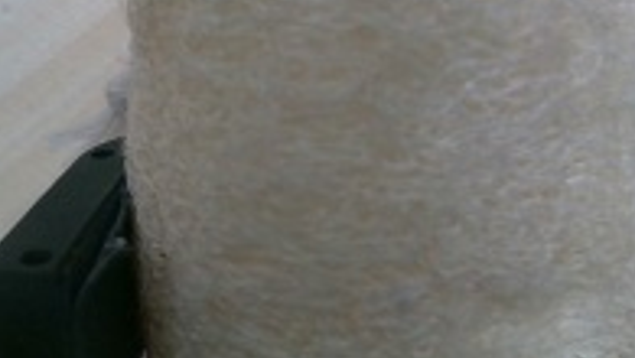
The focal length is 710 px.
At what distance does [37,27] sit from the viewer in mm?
169

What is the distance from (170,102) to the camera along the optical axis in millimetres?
71

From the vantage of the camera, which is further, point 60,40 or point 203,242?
point 60,40

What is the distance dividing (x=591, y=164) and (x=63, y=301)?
0.171 feet

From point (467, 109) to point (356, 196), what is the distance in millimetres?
13

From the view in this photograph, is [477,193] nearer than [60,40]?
Yes

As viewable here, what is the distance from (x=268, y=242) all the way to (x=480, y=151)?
2.2 cm

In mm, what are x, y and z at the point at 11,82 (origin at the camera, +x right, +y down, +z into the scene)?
(-74, -23, 170)

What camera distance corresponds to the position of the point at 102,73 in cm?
17.7

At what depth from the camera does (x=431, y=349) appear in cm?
6.7

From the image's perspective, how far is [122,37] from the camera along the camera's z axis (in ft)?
0.580

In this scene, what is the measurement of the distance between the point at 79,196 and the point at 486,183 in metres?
0.045

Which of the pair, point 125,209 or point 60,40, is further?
point 60,40

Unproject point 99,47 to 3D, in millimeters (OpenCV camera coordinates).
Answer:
(-55, -33, 175)

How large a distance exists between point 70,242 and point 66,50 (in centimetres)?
11.4

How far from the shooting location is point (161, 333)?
0.256 ft

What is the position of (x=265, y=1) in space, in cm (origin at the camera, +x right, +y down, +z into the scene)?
(-0.5, -1.6, 6.5)

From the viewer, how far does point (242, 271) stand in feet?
0.230

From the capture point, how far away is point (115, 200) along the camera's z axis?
0.273 feet

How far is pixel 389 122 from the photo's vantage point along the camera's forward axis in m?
0.065
